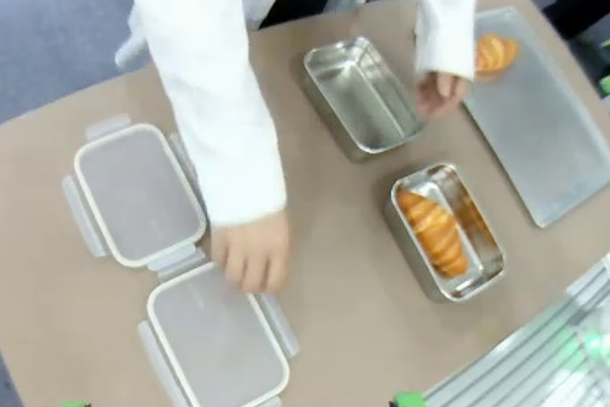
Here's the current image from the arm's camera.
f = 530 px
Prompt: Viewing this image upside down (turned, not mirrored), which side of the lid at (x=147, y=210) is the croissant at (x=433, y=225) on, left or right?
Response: Left.

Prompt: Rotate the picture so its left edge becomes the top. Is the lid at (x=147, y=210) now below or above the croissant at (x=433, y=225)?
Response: Above.

